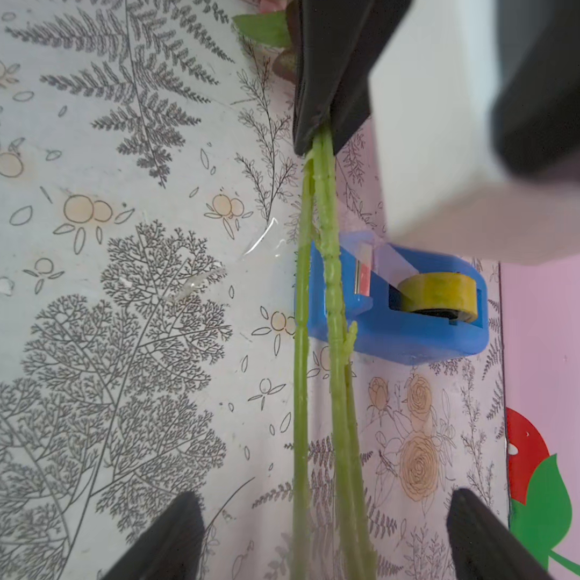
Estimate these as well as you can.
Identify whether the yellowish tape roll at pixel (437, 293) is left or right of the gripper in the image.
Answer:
Right, judging by the image.
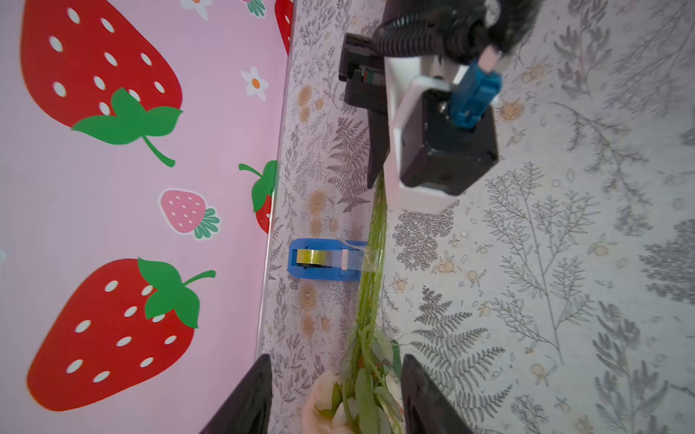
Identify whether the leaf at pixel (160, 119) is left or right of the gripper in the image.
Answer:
Left, judging by the image.
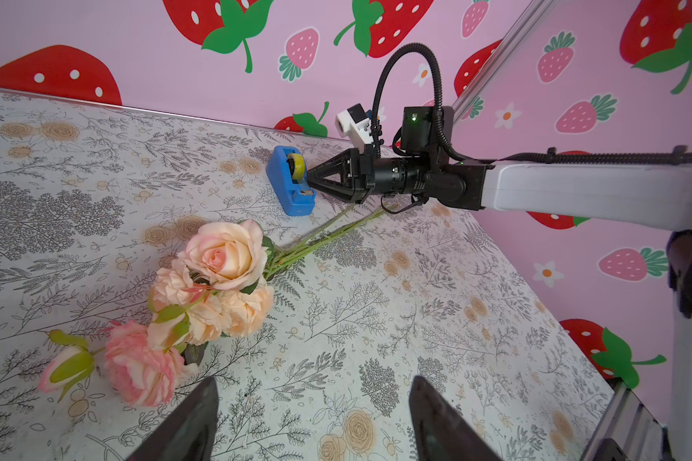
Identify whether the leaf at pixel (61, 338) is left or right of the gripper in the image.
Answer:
Left, judging by the image.
